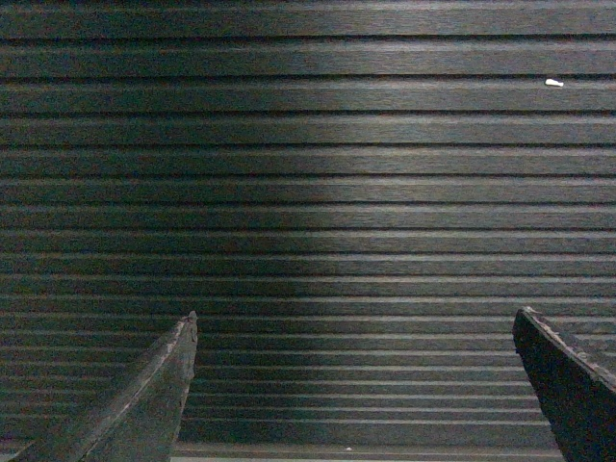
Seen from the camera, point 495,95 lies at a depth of 25 centimeters.
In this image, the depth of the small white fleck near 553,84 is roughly 24 centimeters.
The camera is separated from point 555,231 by 30 centimeters.
